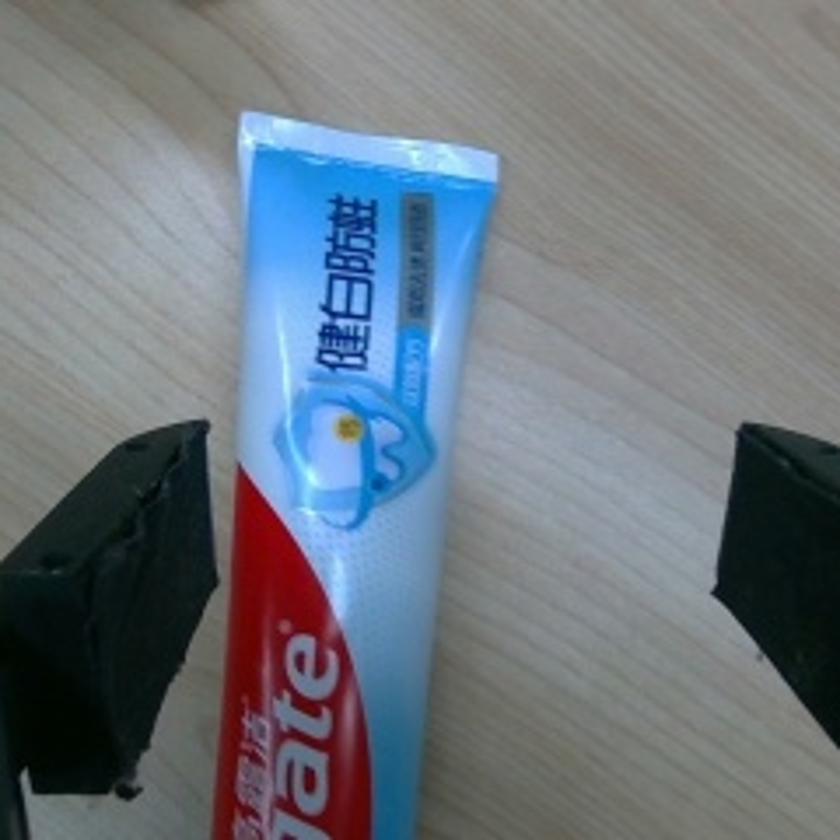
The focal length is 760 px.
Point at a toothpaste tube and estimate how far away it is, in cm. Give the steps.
Pixel: (369, 204)
Edges: (241, 477), (447, 485)
Size in pixels = √((447 - 241)² + (485 - 477)²) = 206 px
Actual size ≈ 4.1 cm
Distance = focal length · actual size / size in pixels = 760 · 4.1 / 206 = 15.1 cm
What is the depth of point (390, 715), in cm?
14.1
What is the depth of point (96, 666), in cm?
6.7
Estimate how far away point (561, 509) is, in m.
0.174
